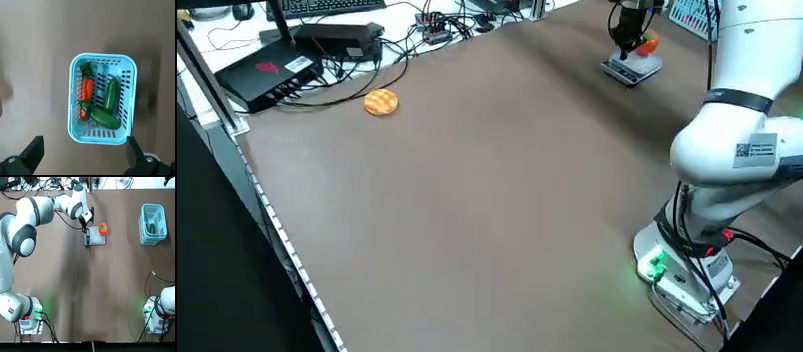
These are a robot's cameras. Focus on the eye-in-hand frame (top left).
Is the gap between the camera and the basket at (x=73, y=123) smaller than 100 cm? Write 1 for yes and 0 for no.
1
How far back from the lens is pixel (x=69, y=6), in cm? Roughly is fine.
Estimated at 55 cm.
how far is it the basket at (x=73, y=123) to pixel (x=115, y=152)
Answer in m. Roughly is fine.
About 0.27 m, straight-line.
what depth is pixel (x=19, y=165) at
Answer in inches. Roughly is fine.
Pixel (x=19, y=165) sits about 4 in away.
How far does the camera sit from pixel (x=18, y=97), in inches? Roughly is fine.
That's 24 in.
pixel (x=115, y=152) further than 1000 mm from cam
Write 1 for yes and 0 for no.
0
